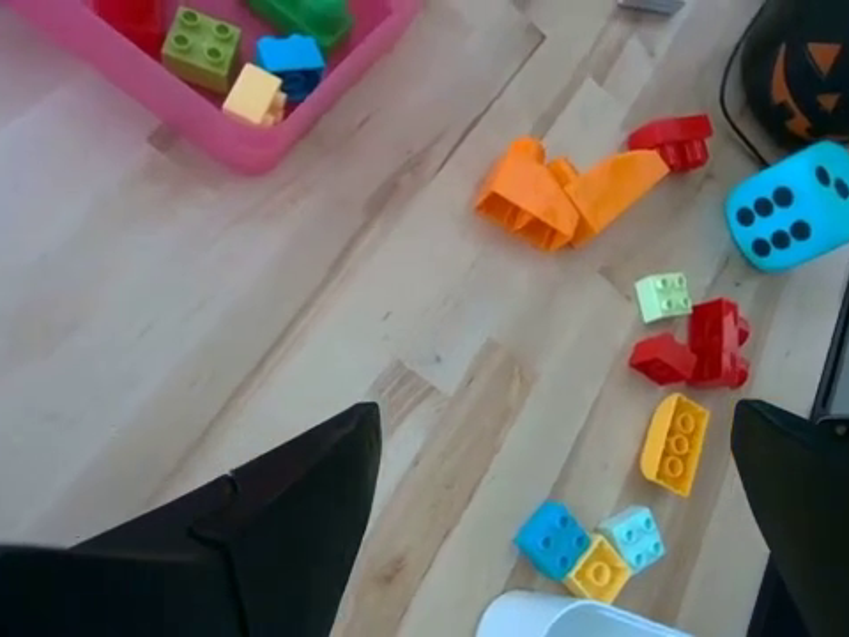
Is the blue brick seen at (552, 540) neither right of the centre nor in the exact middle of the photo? no
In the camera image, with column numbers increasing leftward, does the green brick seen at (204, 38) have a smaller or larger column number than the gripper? larger
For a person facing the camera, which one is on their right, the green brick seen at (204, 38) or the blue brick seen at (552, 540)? the green brick
